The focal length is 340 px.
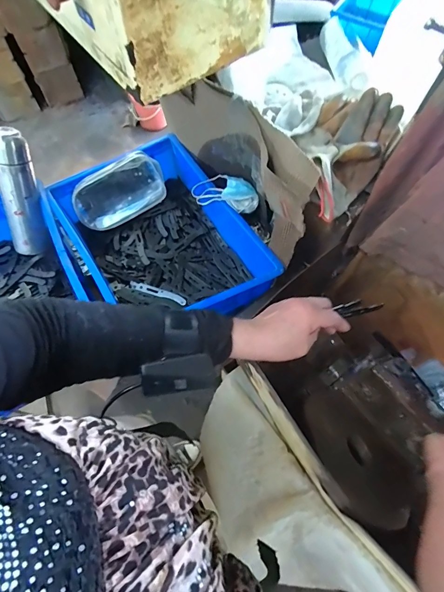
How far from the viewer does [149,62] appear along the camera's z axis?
360mm

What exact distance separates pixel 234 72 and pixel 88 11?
25.9 cm

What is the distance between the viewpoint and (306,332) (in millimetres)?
386

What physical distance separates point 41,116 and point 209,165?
1541mm

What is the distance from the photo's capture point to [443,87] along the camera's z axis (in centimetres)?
38.0

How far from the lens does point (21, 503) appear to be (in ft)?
0.564

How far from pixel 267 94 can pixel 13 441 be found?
0.627 metres

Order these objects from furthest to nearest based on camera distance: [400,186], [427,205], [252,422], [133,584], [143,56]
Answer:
1. [252,422]
2. [400,186]
3. [427,205]
4. [143,56]
5. [133,584]

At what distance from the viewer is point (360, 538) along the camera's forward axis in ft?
1.480

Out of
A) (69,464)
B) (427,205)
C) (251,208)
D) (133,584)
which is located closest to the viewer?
(133,584)

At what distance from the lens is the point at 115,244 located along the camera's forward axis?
744 mm

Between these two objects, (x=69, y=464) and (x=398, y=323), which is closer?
(x=69, y=464)

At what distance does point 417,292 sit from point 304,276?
8.30 inches

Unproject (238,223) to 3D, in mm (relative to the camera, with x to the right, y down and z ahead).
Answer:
(32, -146, 685)

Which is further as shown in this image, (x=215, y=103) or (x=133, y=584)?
(x=215, y=103)

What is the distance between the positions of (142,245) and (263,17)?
449 millimetres

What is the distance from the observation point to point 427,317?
0.460 metres

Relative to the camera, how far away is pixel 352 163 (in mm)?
494

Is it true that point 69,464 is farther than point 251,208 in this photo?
No

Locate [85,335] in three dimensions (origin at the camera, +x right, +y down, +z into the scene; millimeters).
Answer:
(-123, 35, 305)

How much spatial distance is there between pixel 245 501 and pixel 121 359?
348 mm

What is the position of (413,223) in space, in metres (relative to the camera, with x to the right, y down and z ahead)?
(0.230, -0.088, 0.409)

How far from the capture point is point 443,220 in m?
0.388
